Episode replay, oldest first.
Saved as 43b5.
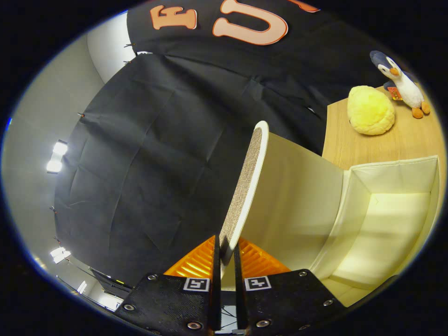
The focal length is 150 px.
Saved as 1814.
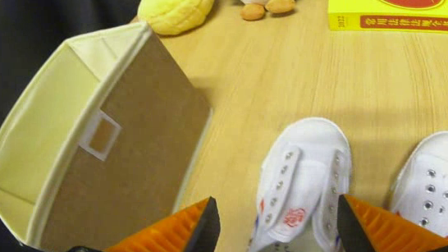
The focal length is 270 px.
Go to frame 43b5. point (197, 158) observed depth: 32 in
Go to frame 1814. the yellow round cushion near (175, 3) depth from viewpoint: 18 in
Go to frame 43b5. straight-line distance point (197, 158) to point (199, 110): 13 in
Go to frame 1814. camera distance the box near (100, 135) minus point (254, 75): -7 in
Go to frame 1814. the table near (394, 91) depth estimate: 11 in
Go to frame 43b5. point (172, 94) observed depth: 33 in
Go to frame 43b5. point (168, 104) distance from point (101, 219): 36 in
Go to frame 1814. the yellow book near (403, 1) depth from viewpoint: 12 in
